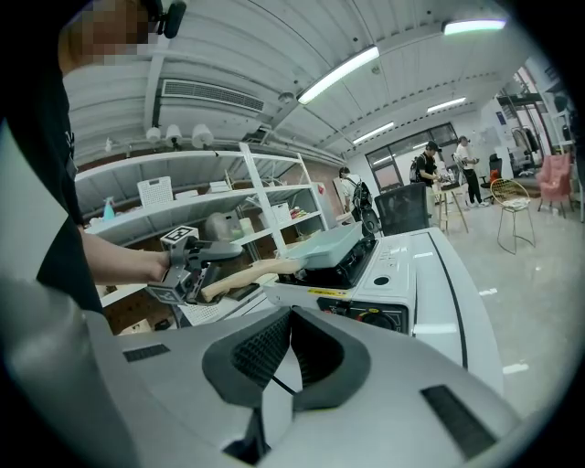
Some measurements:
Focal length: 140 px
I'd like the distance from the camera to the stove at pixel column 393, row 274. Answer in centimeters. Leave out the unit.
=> 18.6
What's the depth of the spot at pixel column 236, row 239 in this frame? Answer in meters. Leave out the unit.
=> 1.117
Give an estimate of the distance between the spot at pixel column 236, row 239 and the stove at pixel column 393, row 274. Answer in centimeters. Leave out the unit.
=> 112.5
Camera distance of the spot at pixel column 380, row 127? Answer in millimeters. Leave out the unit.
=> 2902
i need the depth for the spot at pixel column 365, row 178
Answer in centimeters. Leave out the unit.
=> 498.4
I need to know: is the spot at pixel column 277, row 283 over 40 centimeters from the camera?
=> No.
